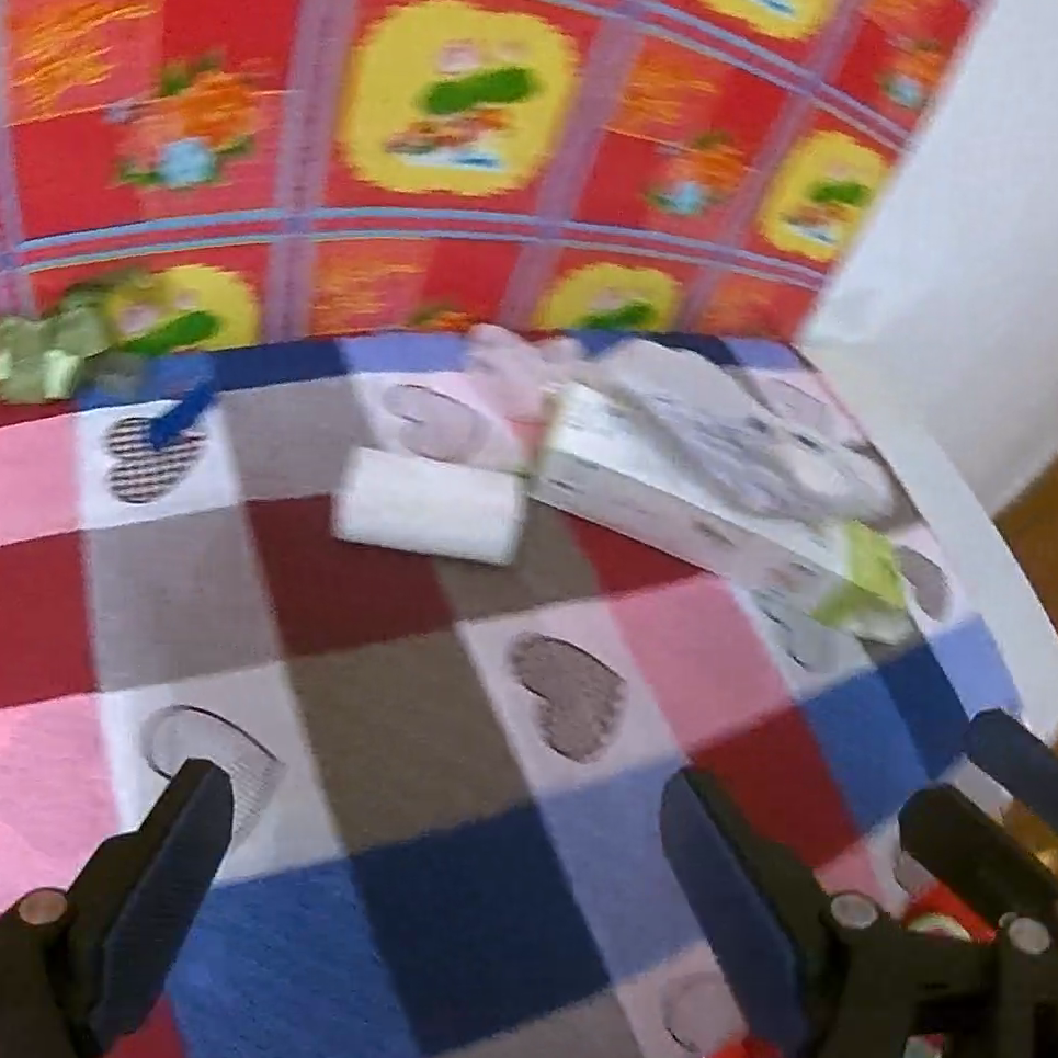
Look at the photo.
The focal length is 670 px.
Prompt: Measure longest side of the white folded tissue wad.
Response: I make the white folded tissue wad about 83 mm.

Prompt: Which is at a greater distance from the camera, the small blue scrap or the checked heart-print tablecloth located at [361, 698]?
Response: I'd go with the small blue scrap.

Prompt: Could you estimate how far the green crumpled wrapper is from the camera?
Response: Looks like 281 mm.

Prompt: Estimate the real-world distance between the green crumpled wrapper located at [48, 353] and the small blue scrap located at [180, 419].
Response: My estimate is 80 mm.

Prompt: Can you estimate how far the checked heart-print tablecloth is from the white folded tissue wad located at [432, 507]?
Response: They're about 90 mm apart.

